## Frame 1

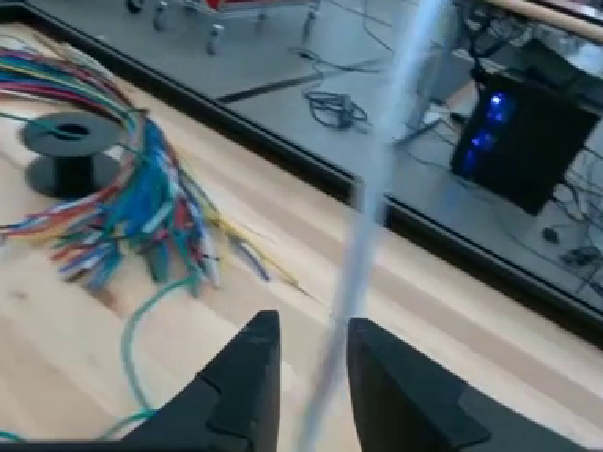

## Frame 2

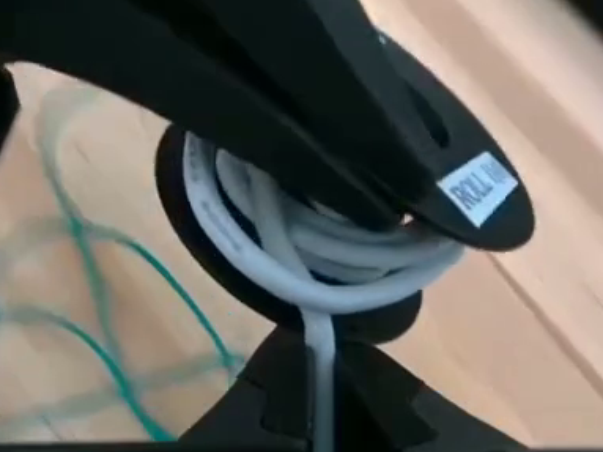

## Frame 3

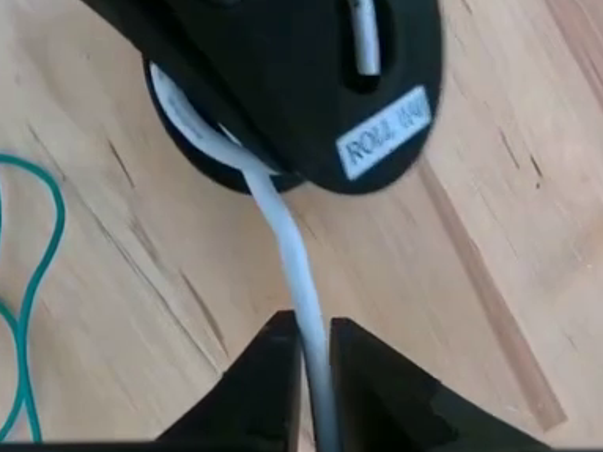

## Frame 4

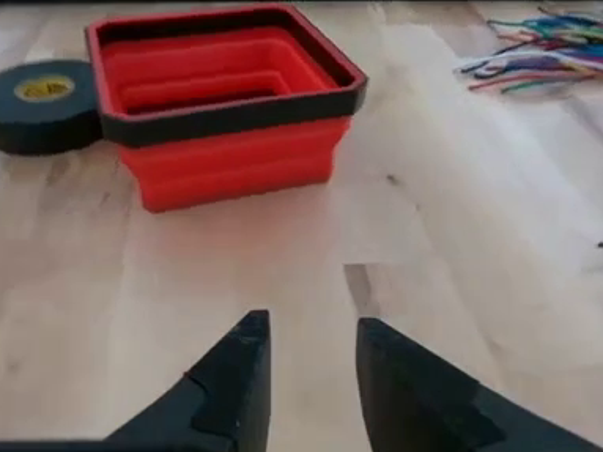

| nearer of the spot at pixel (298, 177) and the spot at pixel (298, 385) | the spot at pixel (298, 385) |
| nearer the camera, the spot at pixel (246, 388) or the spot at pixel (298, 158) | the spot at pixel (246, 388) |
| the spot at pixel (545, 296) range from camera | 0.21 m |
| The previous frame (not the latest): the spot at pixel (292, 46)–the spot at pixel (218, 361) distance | 0.11 m |
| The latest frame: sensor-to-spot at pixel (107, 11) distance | 0.42 m |
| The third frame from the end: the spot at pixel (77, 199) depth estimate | 0.21 m |
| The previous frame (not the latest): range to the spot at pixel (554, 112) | 0.17 m |
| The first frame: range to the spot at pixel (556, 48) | 2.26 m |
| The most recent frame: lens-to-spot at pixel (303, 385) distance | 0.17 m |
